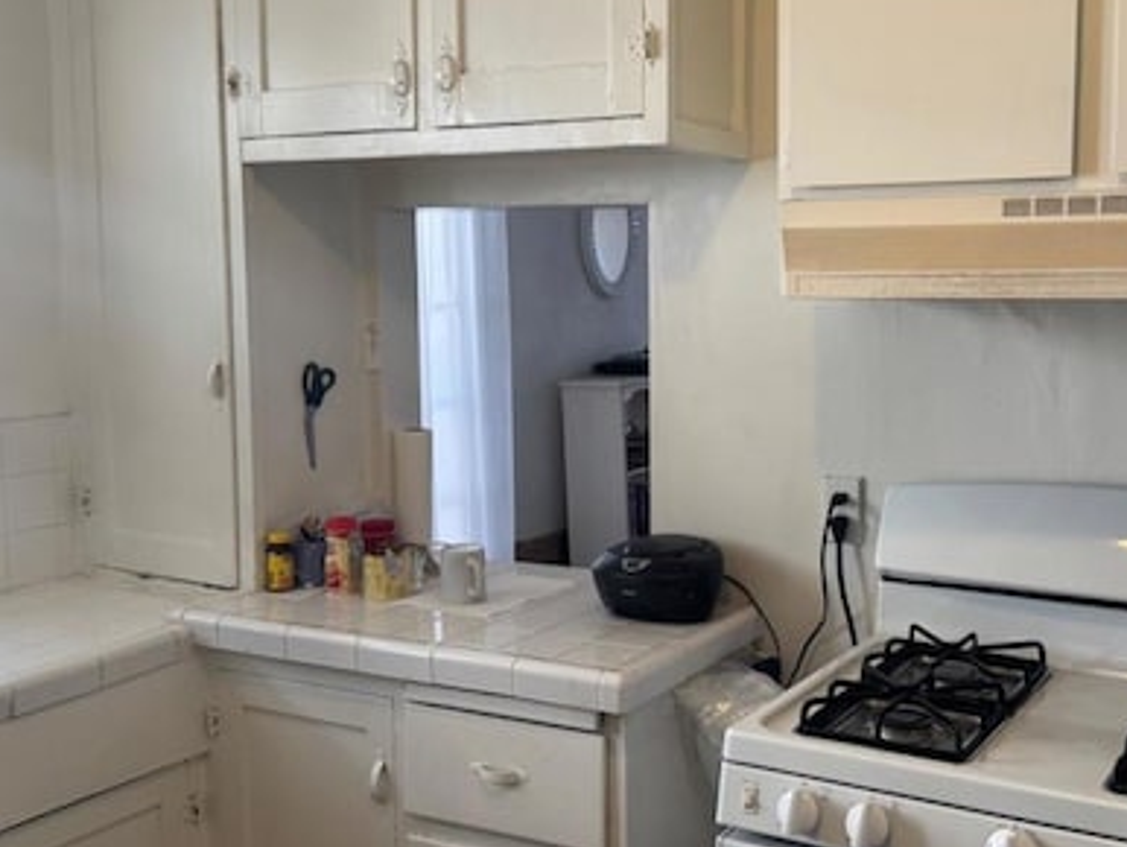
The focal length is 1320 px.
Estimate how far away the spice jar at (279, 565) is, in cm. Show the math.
Opposite edges: (280, 529), (279, 593)
Actual span ≈ 11.7 cm
Apparent span = √((280 - 279)² + (593 - 529)²) = 64 px
Distance = focal length × actual span / apparent span = 1320 × 11.7 / 64 = 241.3 cm
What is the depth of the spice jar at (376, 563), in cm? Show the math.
Opposite edges: (377, 515), (381, 600)
Actual span ≈ 15.2 cm
Apparent span = √((381 - 377)² + (600 - 515)²) = 85 px
Distance = focal length × actual span / apparent span = 1320 × 15.2 / 85 = 236.0 cm
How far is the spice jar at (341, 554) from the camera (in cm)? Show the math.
Opposite edges: (341, 514), (341, 592)
Actual span ≈ 14.2 cm
Apparent span = 592 - 514 = 78 px
Distance = focal length × actual span / apparent span = 1320 × 14.2 / 78 = 240.3 cm
